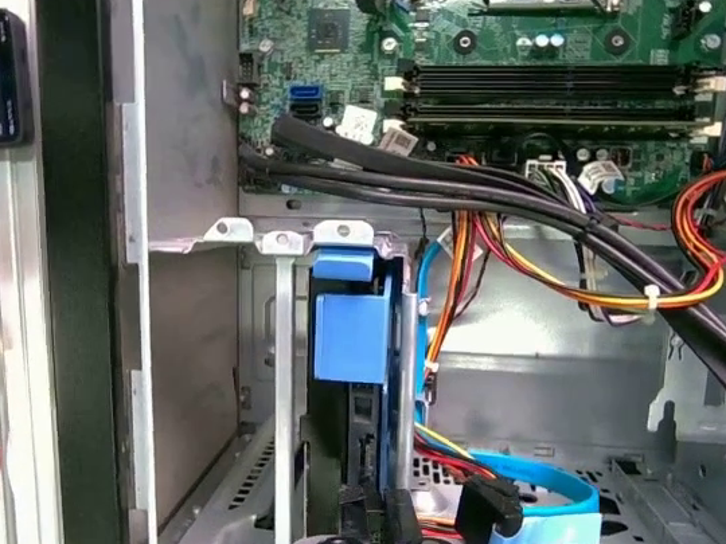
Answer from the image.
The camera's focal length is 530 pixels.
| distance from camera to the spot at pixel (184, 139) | 231 millimeters. |
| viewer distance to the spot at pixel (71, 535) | 153 millimeters. |
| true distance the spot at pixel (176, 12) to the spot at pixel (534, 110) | 173 millimeters. |
